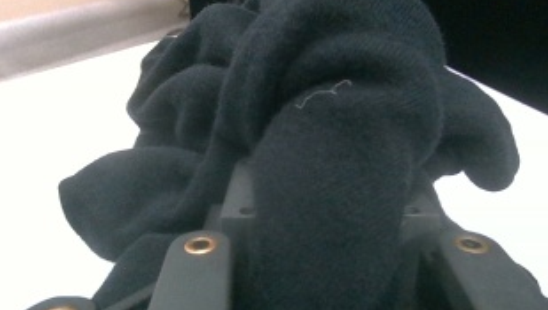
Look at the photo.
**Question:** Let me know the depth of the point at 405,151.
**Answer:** 77 millimeters

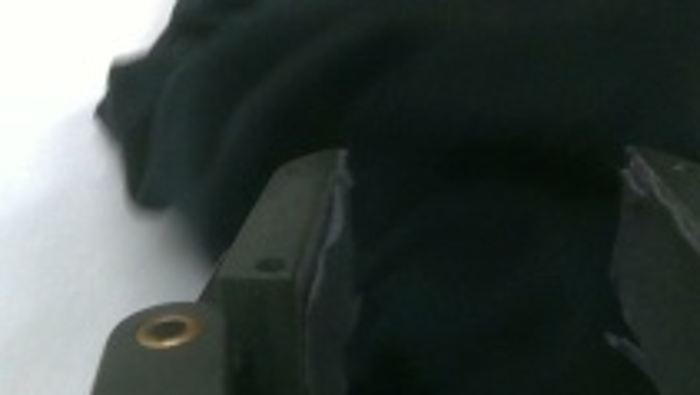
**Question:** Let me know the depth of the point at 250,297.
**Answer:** 73 millimeters

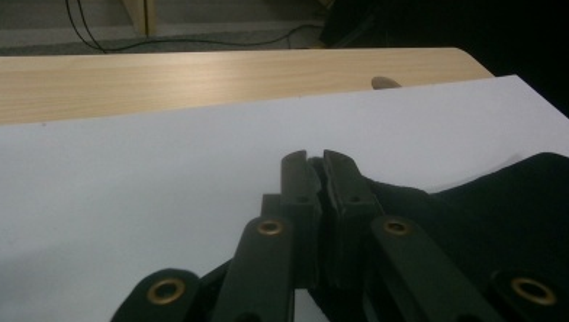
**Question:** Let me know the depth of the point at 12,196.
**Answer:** 177 millimeters

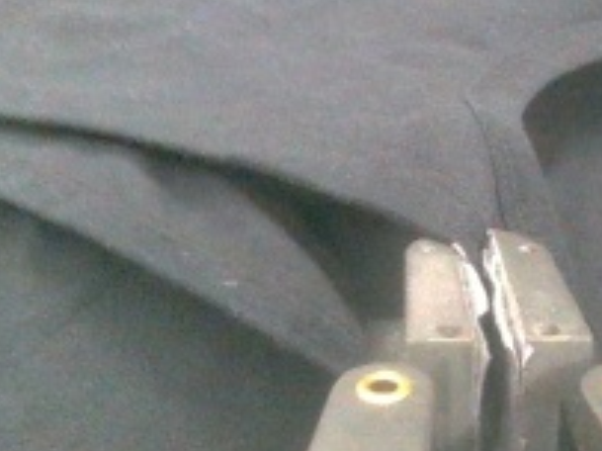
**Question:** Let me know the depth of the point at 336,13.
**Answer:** 266 millimeters

